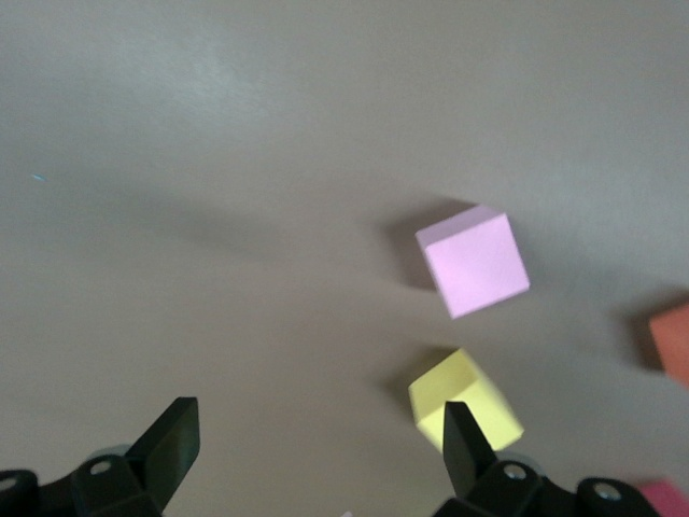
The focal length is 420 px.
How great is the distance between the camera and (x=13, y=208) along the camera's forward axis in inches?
14.31

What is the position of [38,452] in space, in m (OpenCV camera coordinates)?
(-0.319, 0.196, 0.427)

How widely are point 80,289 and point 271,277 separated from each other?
179mm

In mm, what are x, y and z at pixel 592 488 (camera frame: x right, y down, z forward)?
(57, 53, 97)

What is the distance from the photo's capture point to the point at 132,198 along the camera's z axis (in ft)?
1.176

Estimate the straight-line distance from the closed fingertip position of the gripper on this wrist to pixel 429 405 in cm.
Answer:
20.6

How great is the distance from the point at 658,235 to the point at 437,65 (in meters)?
0.237

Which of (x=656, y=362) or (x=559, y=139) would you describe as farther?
(x=656, y=362)

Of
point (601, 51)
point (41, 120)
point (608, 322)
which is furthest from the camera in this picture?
point (608, 322)

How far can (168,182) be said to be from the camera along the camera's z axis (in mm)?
354

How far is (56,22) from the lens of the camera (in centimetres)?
32.5

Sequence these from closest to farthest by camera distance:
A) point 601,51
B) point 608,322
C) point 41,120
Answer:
point 601,51
point 41,120
point 608,322

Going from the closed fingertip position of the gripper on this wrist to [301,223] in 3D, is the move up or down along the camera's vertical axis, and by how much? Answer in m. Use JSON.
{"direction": "up", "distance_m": 0.096}

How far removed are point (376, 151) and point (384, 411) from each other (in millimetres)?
244

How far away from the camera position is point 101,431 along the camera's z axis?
418 mm

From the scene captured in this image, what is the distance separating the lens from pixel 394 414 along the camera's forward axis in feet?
1.324

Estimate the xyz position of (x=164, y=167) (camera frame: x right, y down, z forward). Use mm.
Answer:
(-155, -81, 351)

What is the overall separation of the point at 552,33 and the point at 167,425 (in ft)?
1.194

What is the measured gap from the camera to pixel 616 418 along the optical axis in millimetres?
398

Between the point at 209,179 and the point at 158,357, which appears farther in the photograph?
the point at 158,357

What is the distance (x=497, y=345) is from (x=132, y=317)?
33.9 cm

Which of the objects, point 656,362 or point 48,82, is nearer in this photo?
point 48,82

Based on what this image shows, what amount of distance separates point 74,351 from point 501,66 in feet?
1.498

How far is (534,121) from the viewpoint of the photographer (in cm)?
33.3

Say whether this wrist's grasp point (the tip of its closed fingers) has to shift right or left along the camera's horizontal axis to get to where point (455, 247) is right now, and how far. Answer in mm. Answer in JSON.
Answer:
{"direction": "right", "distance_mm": 87}

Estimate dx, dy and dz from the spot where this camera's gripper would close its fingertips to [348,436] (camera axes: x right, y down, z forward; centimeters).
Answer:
(1.1, 10.9, 24.7)

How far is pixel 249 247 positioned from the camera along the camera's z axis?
1.201 ft
